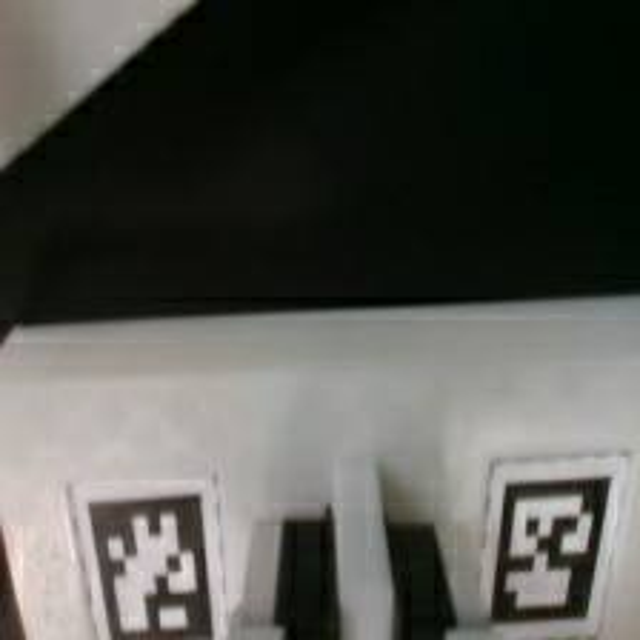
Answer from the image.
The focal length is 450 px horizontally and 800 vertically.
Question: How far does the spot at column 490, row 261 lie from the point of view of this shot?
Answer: around 8.4 cm

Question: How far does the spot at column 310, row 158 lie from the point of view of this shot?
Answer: around 8.0 cm

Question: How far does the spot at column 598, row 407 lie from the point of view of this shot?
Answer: around 7.0 cm

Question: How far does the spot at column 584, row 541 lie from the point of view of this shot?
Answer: around 7.6 cm

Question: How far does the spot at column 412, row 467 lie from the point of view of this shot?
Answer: around 7.1 cm

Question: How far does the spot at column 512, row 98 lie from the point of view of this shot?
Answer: around 7.8 cm

